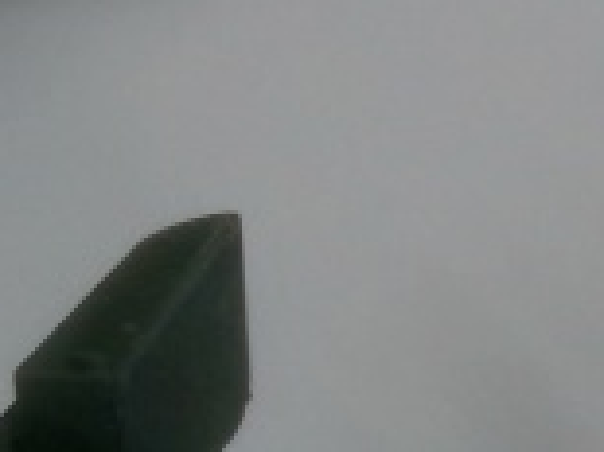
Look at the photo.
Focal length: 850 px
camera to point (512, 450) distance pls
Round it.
19 cm

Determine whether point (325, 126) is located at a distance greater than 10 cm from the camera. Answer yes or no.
yes

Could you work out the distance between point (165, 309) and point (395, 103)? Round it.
20 cm

